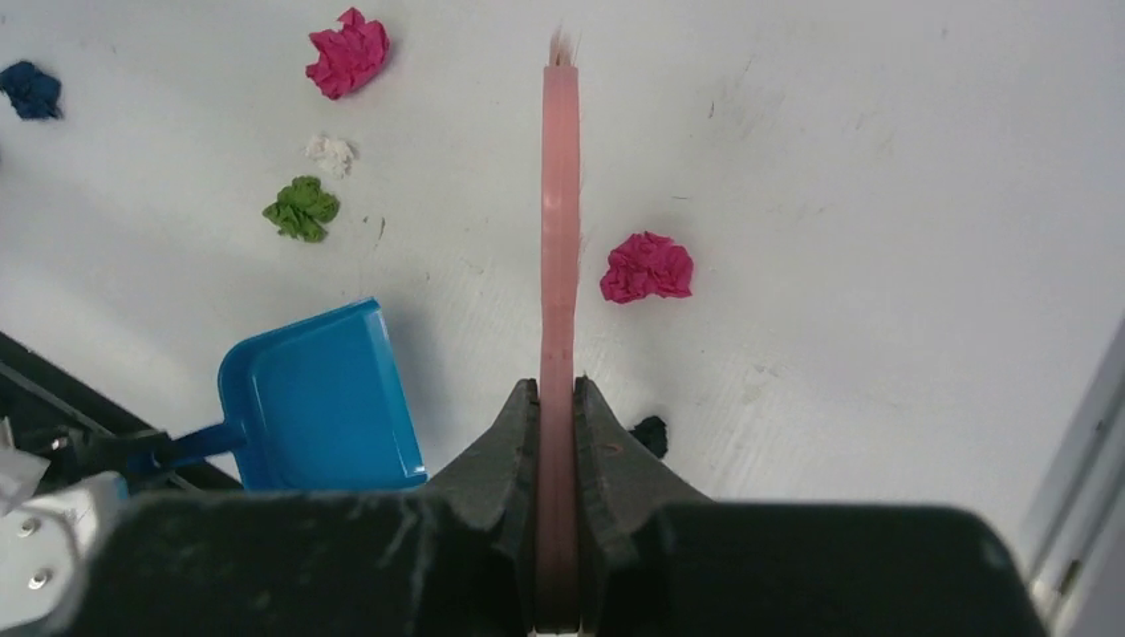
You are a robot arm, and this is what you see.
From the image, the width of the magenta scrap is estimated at 5.8cm.
